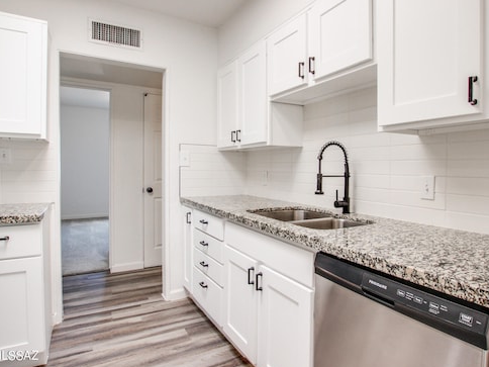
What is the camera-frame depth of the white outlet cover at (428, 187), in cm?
150.9
